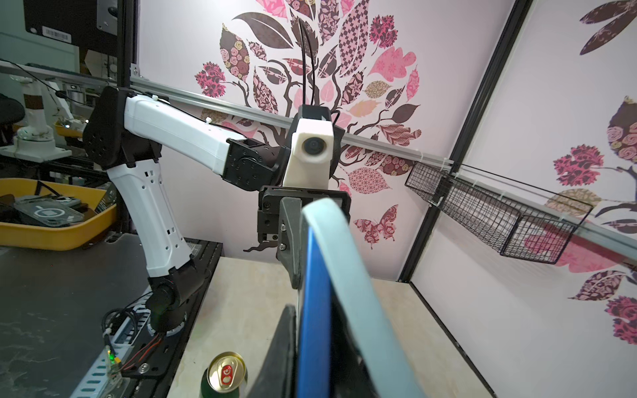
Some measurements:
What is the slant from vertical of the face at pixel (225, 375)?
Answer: About 81°
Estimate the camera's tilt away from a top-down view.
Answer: About 72°
